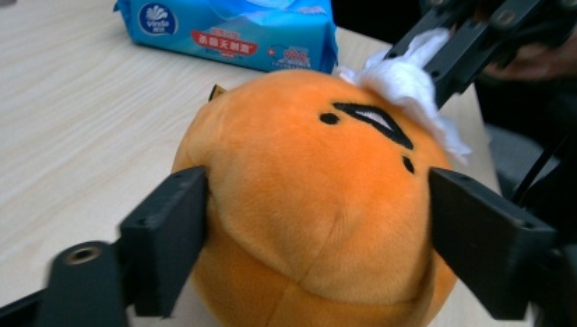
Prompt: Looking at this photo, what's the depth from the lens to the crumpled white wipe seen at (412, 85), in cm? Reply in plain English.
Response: That's 9.5 cm.

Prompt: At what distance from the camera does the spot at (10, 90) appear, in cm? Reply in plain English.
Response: It's 21.9 cm away.

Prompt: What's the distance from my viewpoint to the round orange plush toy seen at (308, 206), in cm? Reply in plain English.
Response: Maybe 8.3 cm.

